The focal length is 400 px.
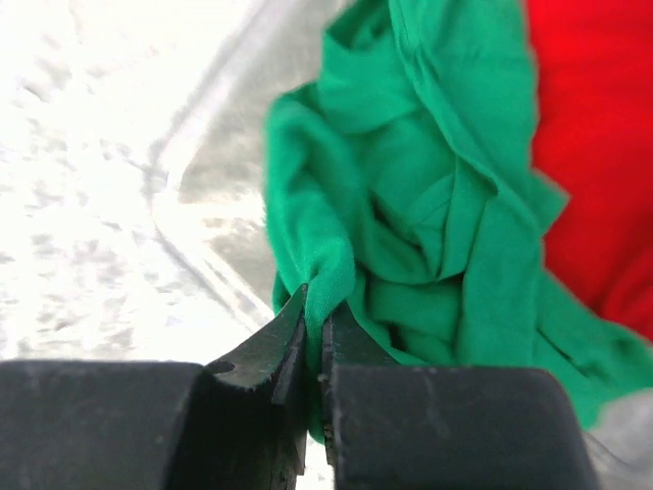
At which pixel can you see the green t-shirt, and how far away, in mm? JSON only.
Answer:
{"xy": [429, 174], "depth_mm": 226}

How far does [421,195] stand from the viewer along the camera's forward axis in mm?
224

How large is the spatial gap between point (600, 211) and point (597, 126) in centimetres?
4.8

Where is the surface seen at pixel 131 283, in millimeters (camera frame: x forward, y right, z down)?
(321, -164, 32)

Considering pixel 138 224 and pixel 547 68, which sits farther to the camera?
pixel 138 224

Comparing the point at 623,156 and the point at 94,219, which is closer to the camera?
the point at 623,156

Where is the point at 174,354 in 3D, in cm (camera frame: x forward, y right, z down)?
(32.0, -12.8, 9.0)

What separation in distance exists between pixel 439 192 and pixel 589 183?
86 mm

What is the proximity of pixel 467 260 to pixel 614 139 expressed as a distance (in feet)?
0.346

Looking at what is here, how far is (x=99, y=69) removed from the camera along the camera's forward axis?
0.307 m

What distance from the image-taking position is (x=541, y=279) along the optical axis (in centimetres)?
22.3

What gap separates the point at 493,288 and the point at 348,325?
140mm

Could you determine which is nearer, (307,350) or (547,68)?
(307,350)

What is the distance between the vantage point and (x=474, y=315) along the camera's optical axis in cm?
21.4

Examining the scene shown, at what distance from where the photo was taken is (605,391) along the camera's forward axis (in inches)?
8.80

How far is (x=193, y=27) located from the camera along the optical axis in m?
0.288

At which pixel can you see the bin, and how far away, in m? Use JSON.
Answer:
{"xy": [204, 193], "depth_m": 0.300}

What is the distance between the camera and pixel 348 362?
77 mm

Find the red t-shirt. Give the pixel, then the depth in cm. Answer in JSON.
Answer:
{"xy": [597, 133], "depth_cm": 22.0}

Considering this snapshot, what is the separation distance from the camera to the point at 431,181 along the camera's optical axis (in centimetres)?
22.6
